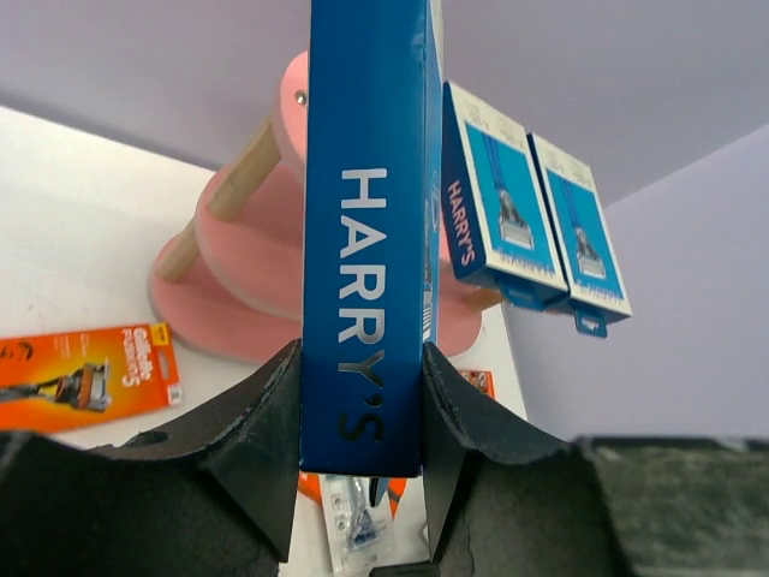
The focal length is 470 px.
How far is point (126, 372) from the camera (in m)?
0.51
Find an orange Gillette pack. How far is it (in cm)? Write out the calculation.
Position in the image: (73, 379)
Opposite edges: (82, 330), (92, 423)
Span in pixels = √((92 − 82)² + (423 − 330)²) = 94 px
True span ≈ 9.9 cm
Distance from the camera = focal length × true span / span in pixels = 470 × 9.9 / 94 = 49.5 cm
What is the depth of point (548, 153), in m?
0.50
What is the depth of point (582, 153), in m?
0.76
